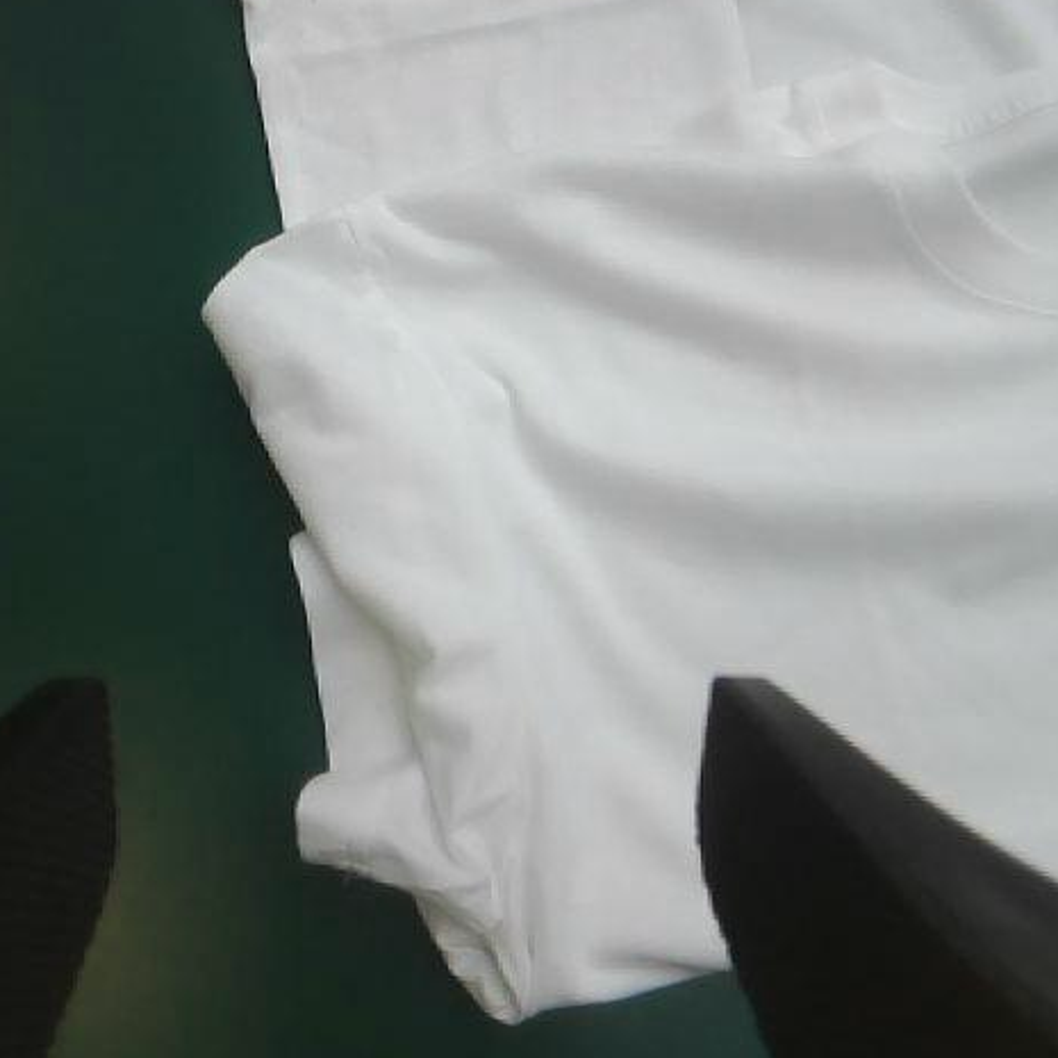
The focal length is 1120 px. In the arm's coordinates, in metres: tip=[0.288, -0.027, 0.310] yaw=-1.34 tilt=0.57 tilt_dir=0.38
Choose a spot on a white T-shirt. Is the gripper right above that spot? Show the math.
White T-shirt: pixel (626, 424)
Where the gripper would land: (479, 708)
Gap right in the image: about 0.049 m
Gap up in the image: about 0.087 m
Image right, in the arm's axes = (cos(yaw), sin(yaw)) = (cos(-1.34), sin(-1.34)) = (0.229, -0.973)
Image up, in the arm's axes = (-sin(yaw), cos(yaw)) = (0.973, 0.229)
Move = gap right * image right + gap up * image up = 0.049 * (0.229, -0.973) + 0.087 * (0.973, 0.229) = (0.096, -0.028) m
New position = tip + move = (0.288, -0.027) + (0.096, -0.028) = (0.384, -0.055) m
Length of the move = sqrt(0.096^2 + (-0.028)^2) = 0.100 m
Lined up (within 0.02 m)? 0.100 >= 0.02, so no
